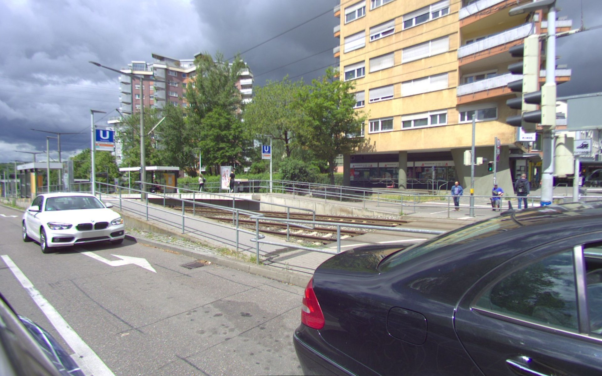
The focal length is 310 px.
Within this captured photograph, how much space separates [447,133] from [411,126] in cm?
307

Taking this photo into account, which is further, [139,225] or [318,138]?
[318,138]

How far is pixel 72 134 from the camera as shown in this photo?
45.2 m

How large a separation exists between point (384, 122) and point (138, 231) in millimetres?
27210

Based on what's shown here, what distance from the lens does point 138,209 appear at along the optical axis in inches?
488

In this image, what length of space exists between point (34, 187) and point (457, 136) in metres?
33.0

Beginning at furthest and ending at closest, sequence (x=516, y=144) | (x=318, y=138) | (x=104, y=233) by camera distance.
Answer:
(x=318, y=138)
(x=516, y=144)
(x=104, y=233)

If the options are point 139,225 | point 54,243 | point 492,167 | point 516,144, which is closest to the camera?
point 54,243

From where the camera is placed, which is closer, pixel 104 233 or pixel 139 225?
pixel 104 233

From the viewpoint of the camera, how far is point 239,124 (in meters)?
54.7

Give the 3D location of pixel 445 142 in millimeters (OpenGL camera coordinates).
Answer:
(11655, 3398, -24437)

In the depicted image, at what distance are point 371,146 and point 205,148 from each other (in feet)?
107

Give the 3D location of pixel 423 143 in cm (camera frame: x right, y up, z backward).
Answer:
(1041, 346, -2571)

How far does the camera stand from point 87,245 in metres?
8.31

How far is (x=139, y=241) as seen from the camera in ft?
28.9

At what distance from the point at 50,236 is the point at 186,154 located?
168 ft

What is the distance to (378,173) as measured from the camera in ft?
106

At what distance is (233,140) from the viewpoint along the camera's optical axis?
5609 centimetres

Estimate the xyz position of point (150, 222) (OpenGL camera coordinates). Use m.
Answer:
(-4.63, -1.10, -9.94)

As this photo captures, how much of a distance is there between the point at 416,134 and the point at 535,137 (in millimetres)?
8119

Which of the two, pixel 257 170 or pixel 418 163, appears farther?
pixel 257 170

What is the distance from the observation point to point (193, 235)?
8465mm

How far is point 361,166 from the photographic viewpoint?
111 ft
